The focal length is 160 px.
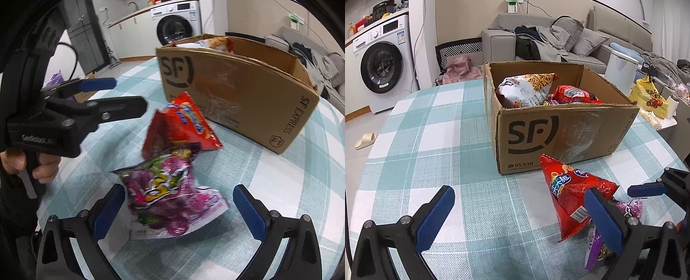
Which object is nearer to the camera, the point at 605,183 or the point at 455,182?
the point at 605,183

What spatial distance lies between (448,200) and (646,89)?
1.005 m

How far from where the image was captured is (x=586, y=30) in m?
1.416

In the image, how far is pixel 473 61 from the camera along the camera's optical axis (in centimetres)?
178.0

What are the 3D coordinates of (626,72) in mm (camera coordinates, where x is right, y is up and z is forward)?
(489, 309, 528)

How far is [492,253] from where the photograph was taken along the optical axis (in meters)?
0.134

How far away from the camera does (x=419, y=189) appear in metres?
0.183

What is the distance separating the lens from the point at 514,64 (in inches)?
10.27

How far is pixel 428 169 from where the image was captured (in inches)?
8.30

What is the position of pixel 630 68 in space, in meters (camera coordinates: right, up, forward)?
(0.505, 0.327, 0.506)

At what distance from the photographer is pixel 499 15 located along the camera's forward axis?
4.852 feet

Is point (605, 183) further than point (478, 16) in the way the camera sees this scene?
No

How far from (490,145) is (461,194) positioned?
0.097 m

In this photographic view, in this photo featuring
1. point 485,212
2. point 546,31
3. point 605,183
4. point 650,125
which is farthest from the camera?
point 546,31

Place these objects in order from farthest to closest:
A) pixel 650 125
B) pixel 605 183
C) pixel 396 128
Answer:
1. pixel 650 125
2. pixel 396 128
3. pixel 605 183

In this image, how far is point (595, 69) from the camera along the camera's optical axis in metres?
1.416

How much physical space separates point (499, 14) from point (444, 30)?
0.743 metres

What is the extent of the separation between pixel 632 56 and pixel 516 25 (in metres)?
1.787

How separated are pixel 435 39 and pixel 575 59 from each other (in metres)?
1.672

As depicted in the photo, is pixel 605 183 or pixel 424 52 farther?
pixel 424 52

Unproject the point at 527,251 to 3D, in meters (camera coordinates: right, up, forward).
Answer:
(0.010, -0.122, 0.138)

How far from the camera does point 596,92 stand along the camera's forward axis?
265mm

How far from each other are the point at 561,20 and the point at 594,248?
2.130 m
